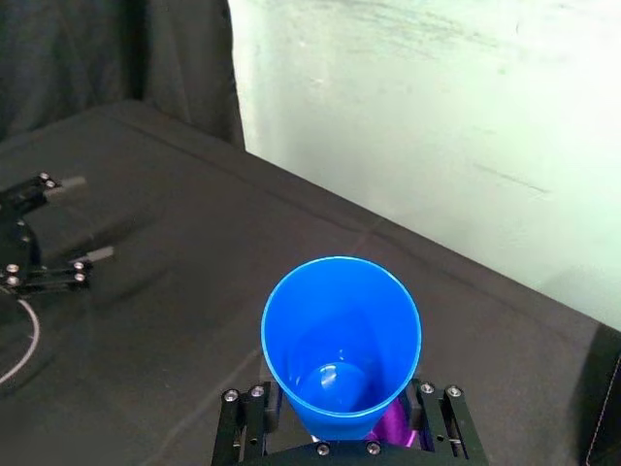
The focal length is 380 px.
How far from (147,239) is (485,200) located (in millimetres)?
555

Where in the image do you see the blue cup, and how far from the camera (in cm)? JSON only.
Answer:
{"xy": [340, 340], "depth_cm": 18.8}

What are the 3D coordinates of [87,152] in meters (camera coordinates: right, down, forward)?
(-0.364, -0.138, 0.609)

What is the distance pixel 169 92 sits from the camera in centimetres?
80.3

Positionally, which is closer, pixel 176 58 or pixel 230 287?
pixel 230 287

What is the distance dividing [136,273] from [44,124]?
446 millimetres

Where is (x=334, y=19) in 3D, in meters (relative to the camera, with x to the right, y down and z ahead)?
(0.036, -0.394, 0.682)

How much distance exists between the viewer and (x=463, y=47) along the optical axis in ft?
1.849

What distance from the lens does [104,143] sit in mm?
631

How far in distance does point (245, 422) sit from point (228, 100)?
0.743 m

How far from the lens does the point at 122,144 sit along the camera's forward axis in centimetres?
62.8

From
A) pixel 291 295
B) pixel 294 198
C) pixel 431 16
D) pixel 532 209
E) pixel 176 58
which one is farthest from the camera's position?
pixel 176 58

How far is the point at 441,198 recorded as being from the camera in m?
0.737

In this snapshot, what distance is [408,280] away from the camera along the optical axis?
0.417 meters

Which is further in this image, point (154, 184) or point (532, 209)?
point (532, 209)

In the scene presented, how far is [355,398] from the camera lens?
0.188 meters

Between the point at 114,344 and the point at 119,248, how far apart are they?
0.136 metres

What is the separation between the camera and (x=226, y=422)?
0.462 feet
